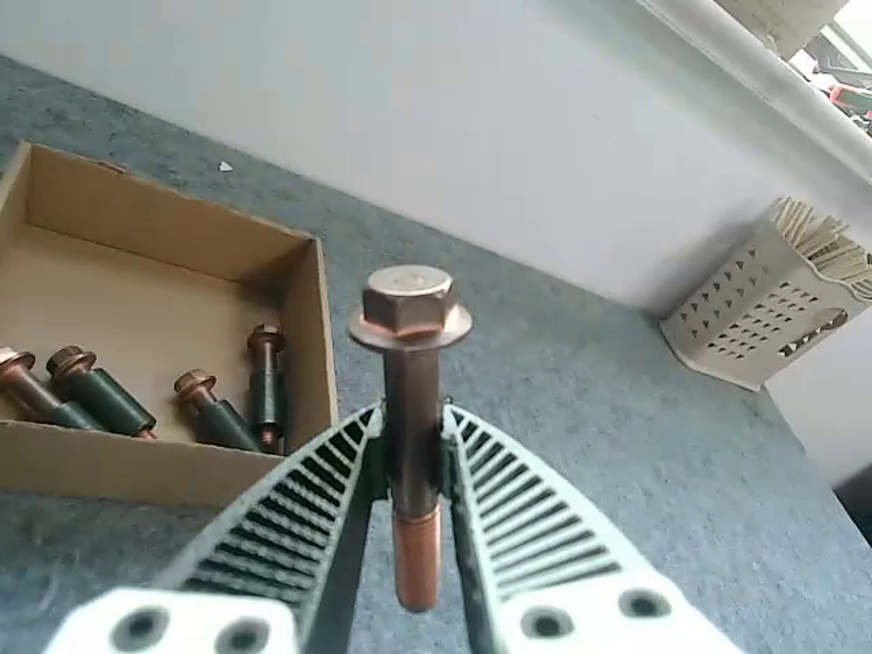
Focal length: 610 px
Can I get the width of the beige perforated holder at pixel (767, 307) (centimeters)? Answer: ~14.8 centimeters.
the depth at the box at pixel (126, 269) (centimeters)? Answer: ~32.2 centimeters.
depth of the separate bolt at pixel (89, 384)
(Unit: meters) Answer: ~0.251 meters.
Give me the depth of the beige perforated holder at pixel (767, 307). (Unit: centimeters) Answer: ~59.6 centimeters.
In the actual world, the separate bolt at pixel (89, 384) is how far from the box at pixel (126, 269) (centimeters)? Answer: ~9.2 centimeters.
